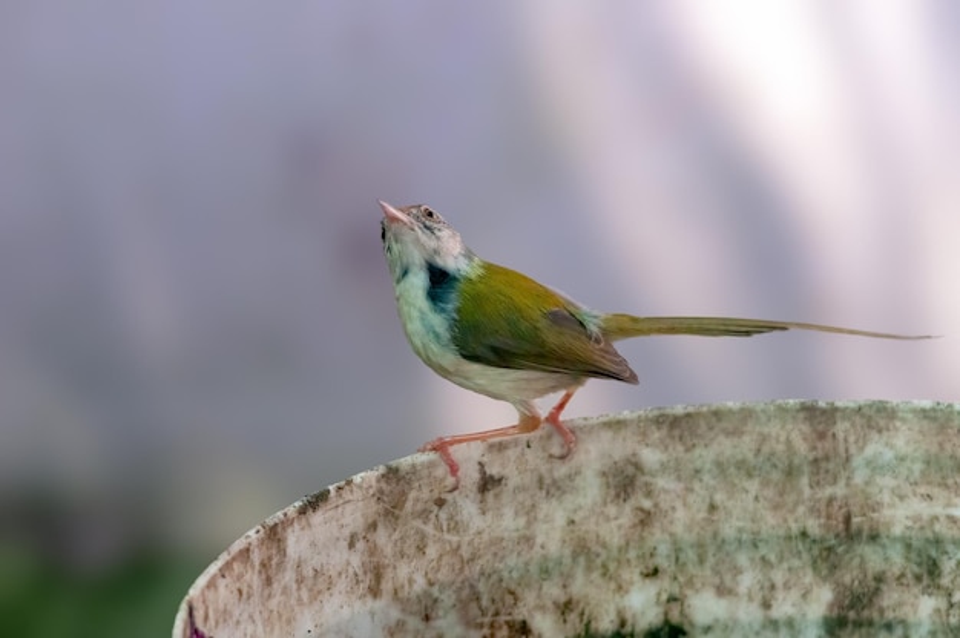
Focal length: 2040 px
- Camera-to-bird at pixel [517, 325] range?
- approx. 409 millimetres
